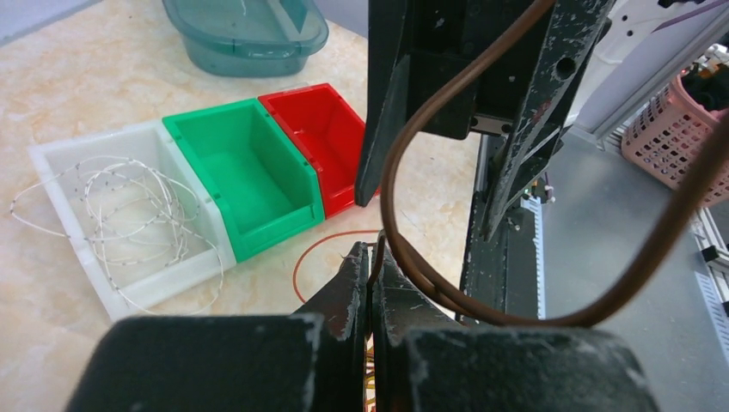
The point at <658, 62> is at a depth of 77 cm.
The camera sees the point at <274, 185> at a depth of 51 cm.
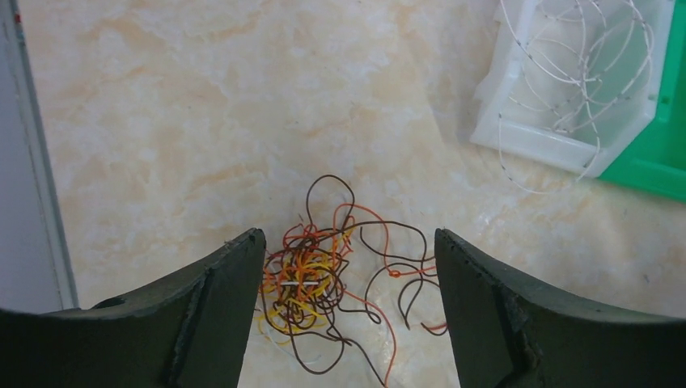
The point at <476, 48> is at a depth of 35 cm.
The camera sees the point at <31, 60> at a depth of 34 cm.
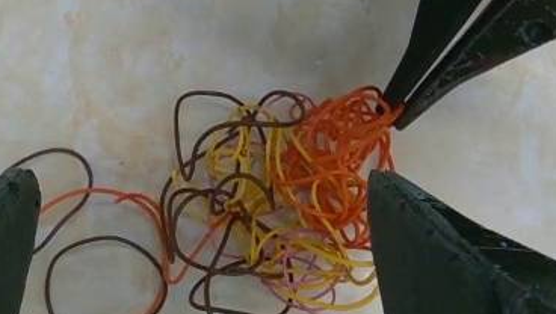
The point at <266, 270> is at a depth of 27 cm.
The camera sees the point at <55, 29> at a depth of 28 cm.
